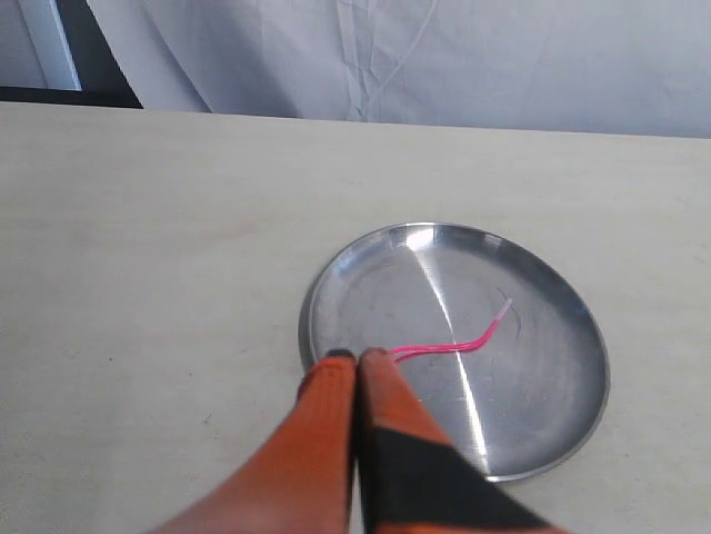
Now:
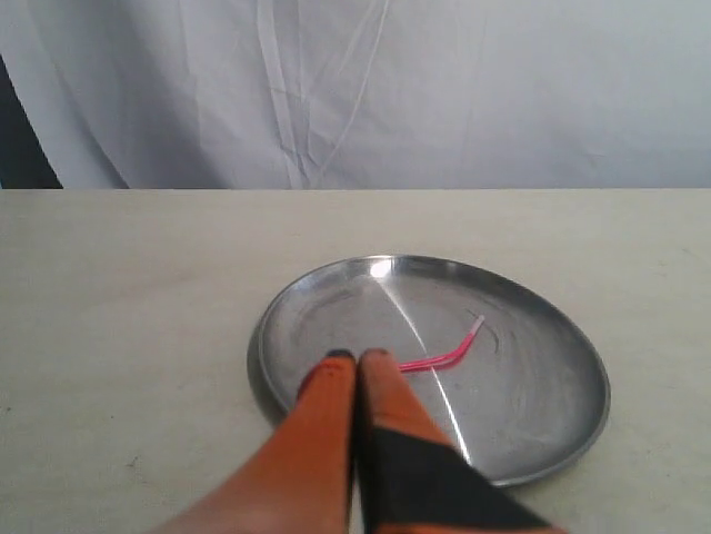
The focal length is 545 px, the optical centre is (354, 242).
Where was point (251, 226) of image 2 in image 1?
[308, 170]
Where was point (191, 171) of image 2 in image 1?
[253, 79]
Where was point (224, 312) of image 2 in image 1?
[281, 273]
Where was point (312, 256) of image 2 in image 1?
[362, 212]
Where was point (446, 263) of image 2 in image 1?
[484, 235]
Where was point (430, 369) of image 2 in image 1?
[454, 353]
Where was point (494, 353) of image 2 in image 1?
[514, 340]
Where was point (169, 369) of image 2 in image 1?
[234, 331]
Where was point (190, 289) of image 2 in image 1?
[251, 245]
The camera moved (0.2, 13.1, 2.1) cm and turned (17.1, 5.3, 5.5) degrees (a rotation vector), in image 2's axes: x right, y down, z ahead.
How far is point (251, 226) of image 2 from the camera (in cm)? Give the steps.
In image 1: (308, 170)
Lens distortion: small
Without the rotation = (308, 170) rotated by (-17.1, -5.3, -5.5) degrees = (257, 341)
Shift in y = 341 − 226 = 115 px
Pixels from centre = 341 − 242 = 99 px
Depth = (focal length × move down − pixels from centre × move ahead) ÷ shift = (545 × 13.1 − 99 × 2.1) ÷ 115 = (7139.5 − 207.9) ÷ 115 = 6931.6 ÷ 115 = 60.3 cm
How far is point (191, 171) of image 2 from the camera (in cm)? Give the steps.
In image 1: (253, 79)
Lens distortion: small
Without the rotation = (253, 79) rotated by (-17.1, -5.3, -5.5) degrees = (197, 257)
Shift in y = 257 − 171 = 86 px
Pixels from centre = 257 − 242 = 15 px
Depth = (focal length × move down − pixels from centre × move ahead) ÷ shift = (545 × 13.1 − 15 × 2.1) ÷ 86 = (7139.5 − 31.5) ÷ 86 = 7108 ÷ 86 = 82.7 cm
